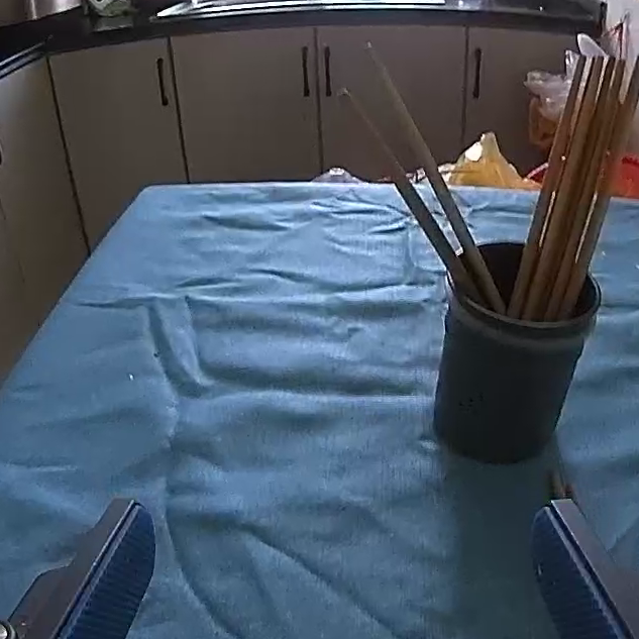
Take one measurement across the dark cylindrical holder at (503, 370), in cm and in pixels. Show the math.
Actual size ≈ 7.0 cm
Edge pixels: (441, 356), (572, 373)
Apparent size = √((572 − 441)² + (373 − 356)²) = 132 px
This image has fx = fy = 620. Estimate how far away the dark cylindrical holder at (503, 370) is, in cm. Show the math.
Distance from the camera = focal length × actual size / apparent size = 620 × 7.0 / 132 = 32.9 cm
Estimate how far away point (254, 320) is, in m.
0.451
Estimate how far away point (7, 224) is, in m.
1.313
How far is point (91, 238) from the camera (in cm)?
174.9
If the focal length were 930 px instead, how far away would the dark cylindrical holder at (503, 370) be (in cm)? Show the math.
Distance from the camera = focal length × actual size / apparent size = 930 × 7.0 / 132 = 49.3 cm
